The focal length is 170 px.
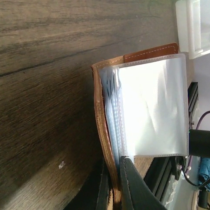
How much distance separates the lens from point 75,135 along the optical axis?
12.3cm

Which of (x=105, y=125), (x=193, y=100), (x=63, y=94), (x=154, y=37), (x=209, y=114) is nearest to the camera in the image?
(x=105, y=125)

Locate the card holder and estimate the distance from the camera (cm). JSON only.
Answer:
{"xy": [101, 131], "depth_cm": 8.2}

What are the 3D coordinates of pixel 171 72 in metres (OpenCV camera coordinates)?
(0.045, -0.022, 0.114)

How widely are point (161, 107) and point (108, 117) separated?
0.156 feet

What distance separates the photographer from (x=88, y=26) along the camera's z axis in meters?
0.13

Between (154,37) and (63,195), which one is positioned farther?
(154,37)

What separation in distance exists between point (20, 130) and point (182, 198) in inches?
19.54

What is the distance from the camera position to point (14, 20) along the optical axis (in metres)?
0.09

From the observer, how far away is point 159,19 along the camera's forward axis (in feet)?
0.86

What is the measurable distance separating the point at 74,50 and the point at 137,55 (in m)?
0.05

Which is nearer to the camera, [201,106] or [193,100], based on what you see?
[193,100]

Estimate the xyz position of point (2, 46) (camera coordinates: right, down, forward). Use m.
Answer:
(-0.049, -0.028, 0.083)

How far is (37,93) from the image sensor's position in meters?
0.10

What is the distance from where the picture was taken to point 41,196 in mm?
102

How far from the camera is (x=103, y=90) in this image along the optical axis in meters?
0.09

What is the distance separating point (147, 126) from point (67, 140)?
5.6 cm

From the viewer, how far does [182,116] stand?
121mm
